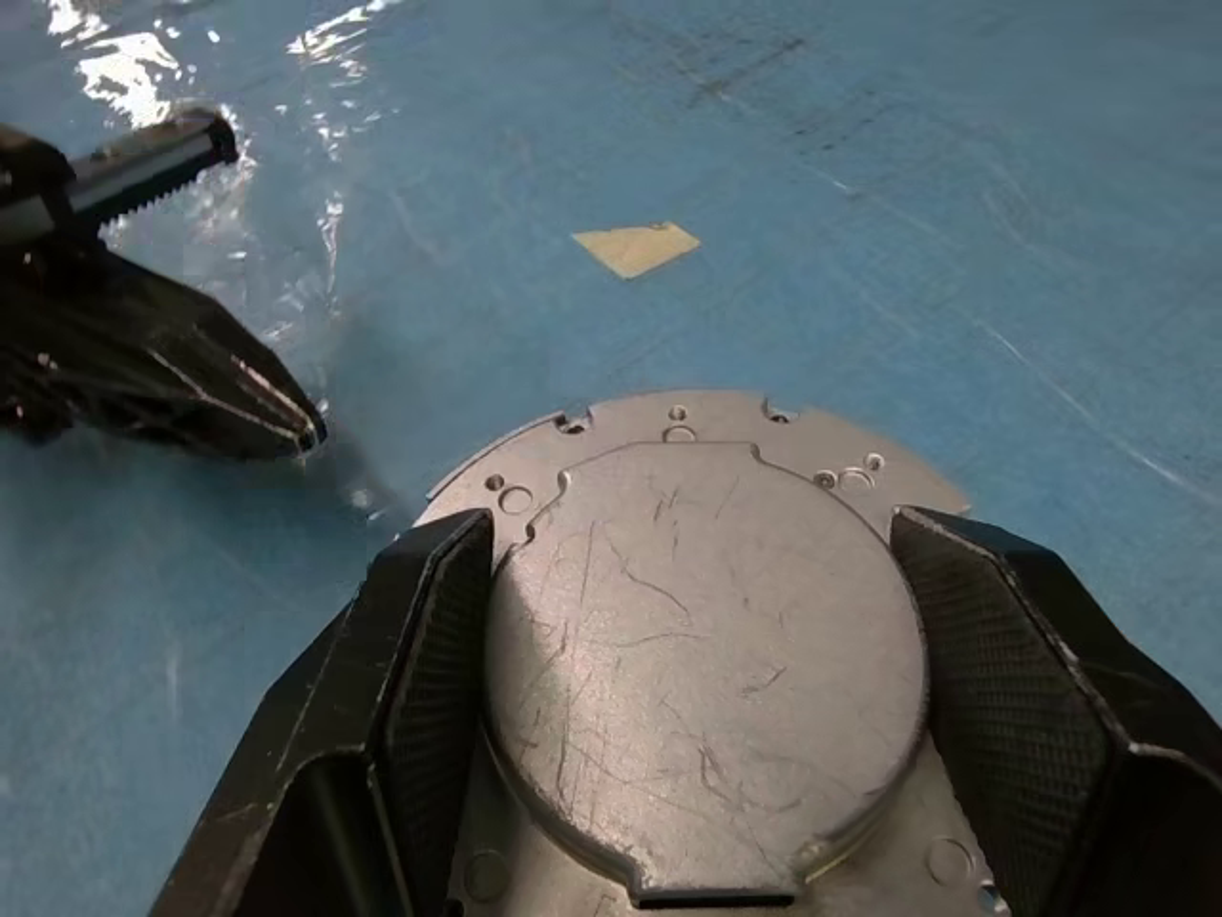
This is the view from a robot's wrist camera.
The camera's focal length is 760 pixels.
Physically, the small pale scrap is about 30 millimeters in length.
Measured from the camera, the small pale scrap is 213 millimeters away.
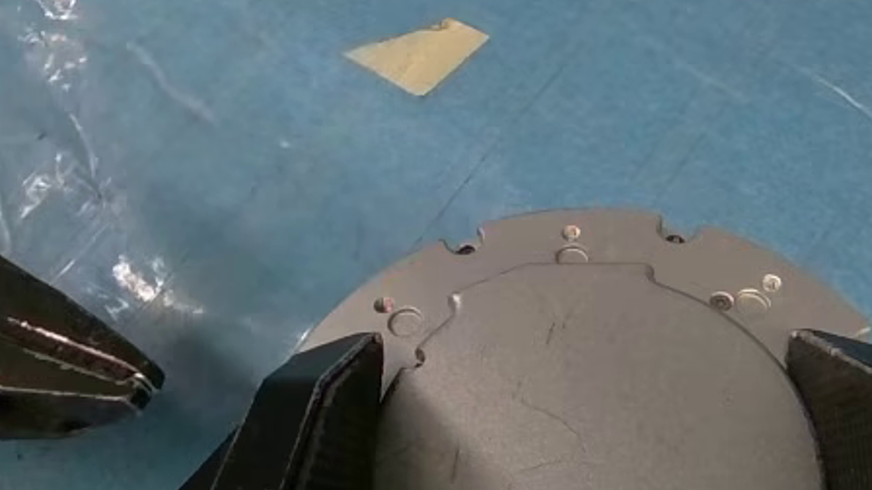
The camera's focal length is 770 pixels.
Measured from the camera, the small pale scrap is 195 millimeters away.
